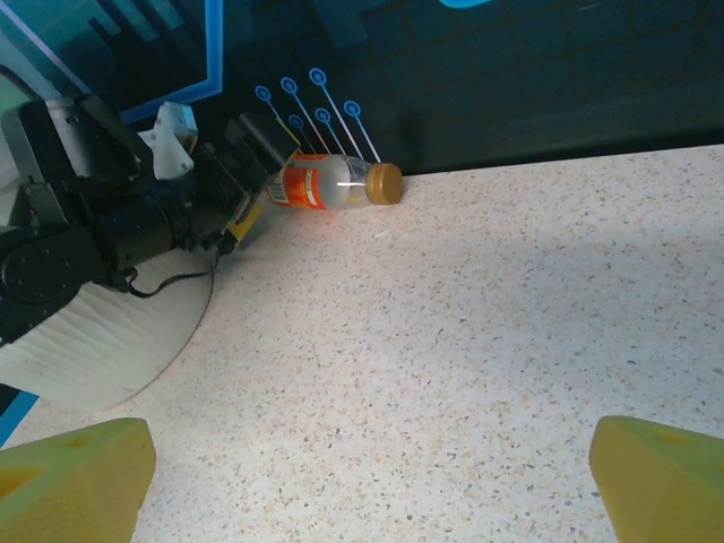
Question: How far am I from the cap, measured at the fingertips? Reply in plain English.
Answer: roughly 35.0 cm

